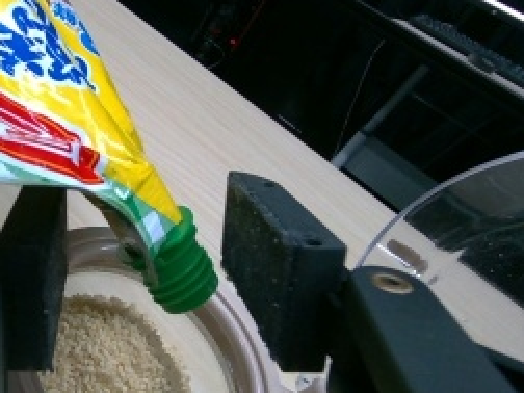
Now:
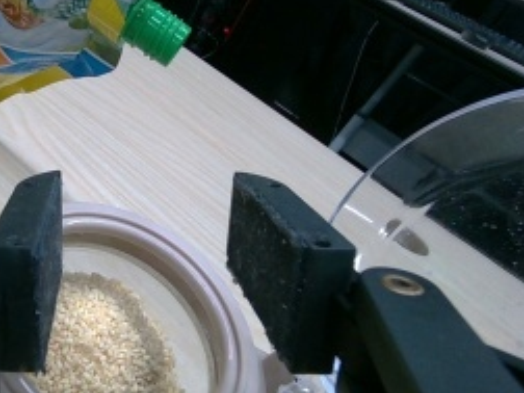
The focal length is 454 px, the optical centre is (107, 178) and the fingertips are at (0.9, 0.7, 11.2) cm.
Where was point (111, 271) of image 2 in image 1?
[130, 296]
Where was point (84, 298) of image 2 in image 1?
[105, 325]
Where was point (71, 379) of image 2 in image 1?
out of view
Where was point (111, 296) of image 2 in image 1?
[132, 323]
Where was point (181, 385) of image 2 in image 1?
out of view
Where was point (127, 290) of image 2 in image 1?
[145, 315]
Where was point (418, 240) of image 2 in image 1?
[451, 283]
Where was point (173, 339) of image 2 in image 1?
[191, 369]
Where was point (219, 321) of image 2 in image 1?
[246, 358]
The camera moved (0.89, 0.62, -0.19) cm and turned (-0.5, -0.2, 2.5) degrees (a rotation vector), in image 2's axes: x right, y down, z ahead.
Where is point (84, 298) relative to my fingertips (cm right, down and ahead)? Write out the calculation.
Same point in image 1: (105, 325)
Lens distortion: small
Corrected for the turn = (105, 325) rotated by (0.5, 0.2, -2.5) degrees = (113, 321)
Parallax in x = 113 - 84 = 29 px
Pixels from centre = 113 - 107 = 6 px
Depth = (focal length * move right - pixels from centre * move ahead) / parallax = (454 * 0.89 - 6 * (-0.19)) / 29 = (404.06 - (-1.14)) / 29 = 405.2 / 29 = 14.0 cm
Right of the camera = (x - centre x) * depth / focal length = (84 - 107) * 14.0 / 454 = -0.7 cm
Down from the camera = (y - centre y) * depth / focal length = (298 - 178) * 14.0 / 454 = 3.7 cm
From the fingertips = (right, down, depth) - fingertips = (-0.7, 3.7, 14.0) - (0.9, 0.7, 11.2) = (-1.6, 3.0, 2.8) cm
Between the fingers? no
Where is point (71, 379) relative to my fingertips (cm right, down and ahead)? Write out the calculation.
Same point in image 1: out of view, so can't triangulate
Depth ~ 12.6 cm
Right of the camera = (x - centre x) * depth / focal length = (71 - 107) * 12.6 / 454 = -1.0 cm
Down from the camera = (y - centre y) * depth / focal length = (379 - 178) * 12.6 / 454 = 5.6 cm
From the fingertips = (right, down, depth) - fingertips = (-1.0, 5.6, 12.6) - (0.9, 0.7, 11.2) = (-1.9, 4.9, 1.4) cm
Between the fingers? no
